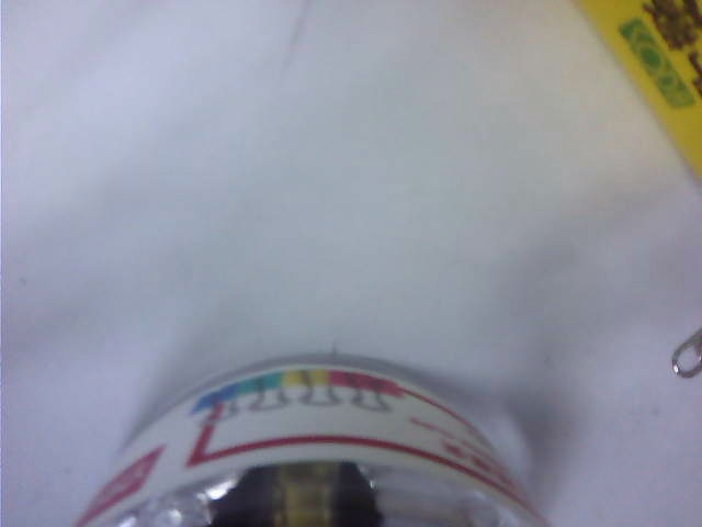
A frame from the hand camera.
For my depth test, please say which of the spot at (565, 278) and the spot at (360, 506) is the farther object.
The spot at (565, 278) is more distant.
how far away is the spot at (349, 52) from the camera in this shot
The depth is 10.2 cm.
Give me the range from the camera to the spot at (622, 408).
Somewhere near 11.9 cm.
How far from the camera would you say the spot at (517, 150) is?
It's roughly 10.9 cm from the lens.
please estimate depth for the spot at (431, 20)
Around 10.3 cm.
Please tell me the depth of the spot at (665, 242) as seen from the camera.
Around 11.5 cm.
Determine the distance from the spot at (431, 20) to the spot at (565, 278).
About 6.3 cm, straight-line.
